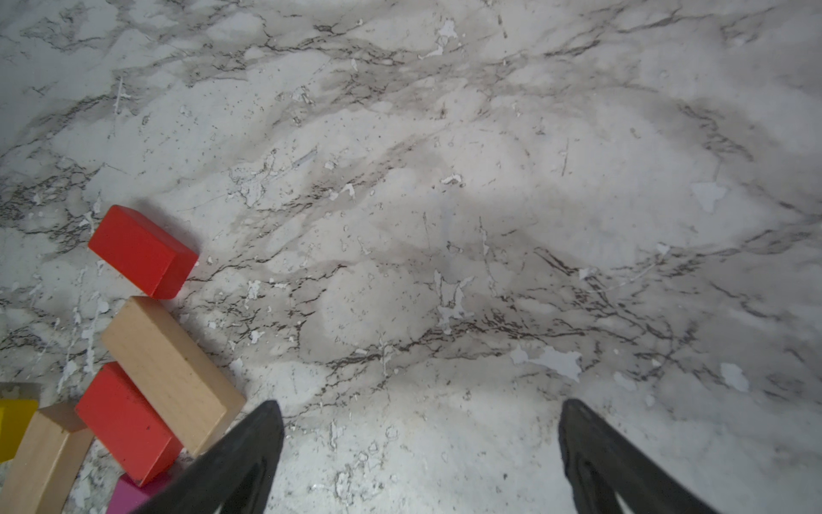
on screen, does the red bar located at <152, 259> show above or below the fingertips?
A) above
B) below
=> A)
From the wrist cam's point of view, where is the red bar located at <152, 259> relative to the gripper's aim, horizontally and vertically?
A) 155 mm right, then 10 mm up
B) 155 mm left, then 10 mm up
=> B)
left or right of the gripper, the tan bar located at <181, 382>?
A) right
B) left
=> B)
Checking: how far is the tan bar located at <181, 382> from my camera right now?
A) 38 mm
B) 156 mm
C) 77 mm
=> B)
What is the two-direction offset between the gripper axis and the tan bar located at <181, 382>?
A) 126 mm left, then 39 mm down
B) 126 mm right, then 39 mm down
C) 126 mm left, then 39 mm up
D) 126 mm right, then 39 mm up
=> A)
